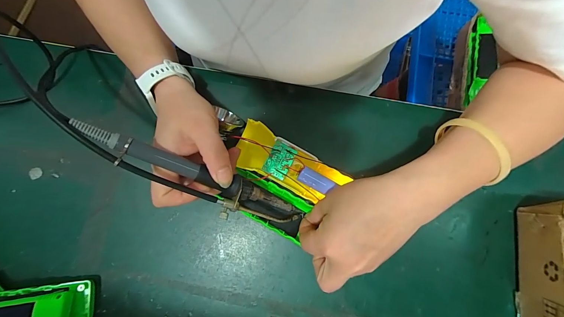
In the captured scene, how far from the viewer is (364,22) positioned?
0.653 ft

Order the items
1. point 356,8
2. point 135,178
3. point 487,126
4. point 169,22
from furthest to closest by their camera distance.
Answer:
point 135,178, point 169,22, point 487,126, point 356,8

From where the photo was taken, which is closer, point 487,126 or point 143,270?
point 487,126

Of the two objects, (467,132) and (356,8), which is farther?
(467,132)

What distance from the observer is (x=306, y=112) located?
1.086 ft

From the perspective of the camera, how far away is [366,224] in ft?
0.691

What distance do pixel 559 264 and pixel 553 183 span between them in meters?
0.114

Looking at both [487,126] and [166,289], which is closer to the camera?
[487,126]

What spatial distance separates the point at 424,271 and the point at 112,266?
333mm

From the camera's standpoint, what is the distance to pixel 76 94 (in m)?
0.319

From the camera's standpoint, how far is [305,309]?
29.2 centimetres

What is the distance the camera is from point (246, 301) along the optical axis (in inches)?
11.53

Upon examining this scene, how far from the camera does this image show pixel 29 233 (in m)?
0.305

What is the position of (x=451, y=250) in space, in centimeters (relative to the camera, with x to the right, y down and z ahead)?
(18.1, 9.9, 30.1)

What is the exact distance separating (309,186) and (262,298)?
0.129 meters

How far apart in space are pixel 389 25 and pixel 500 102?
111 millimetres

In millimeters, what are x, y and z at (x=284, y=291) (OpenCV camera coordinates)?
(3, 140, 295)

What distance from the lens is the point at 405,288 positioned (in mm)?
296

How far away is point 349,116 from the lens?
0.326m

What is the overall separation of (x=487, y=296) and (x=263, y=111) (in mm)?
309

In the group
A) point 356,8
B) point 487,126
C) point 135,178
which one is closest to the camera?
point 356,8

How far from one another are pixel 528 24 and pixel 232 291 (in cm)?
33.6

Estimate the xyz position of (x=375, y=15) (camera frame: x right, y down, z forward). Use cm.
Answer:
(6.5, -10.1, 19.4)
